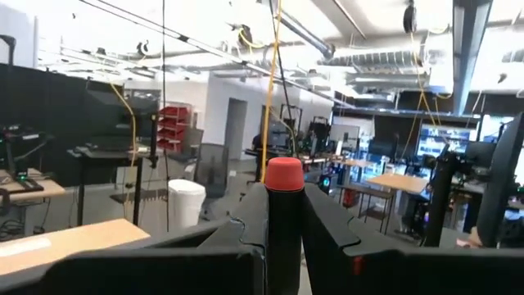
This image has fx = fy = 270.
<question>How far from the camera would you say the red end cap is? Report lengths in centimeters. No need to be exact.</question>
<answer>10 cm.</answer>
